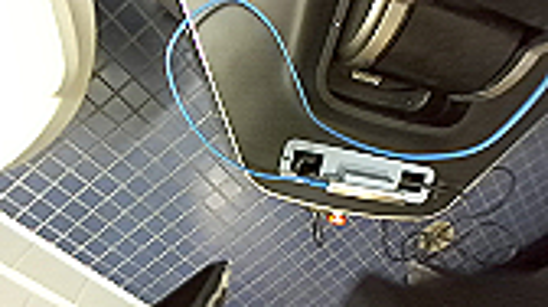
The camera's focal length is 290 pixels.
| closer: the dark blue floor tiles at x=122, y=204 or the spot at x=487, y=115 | the spot at x=487, y=115 |
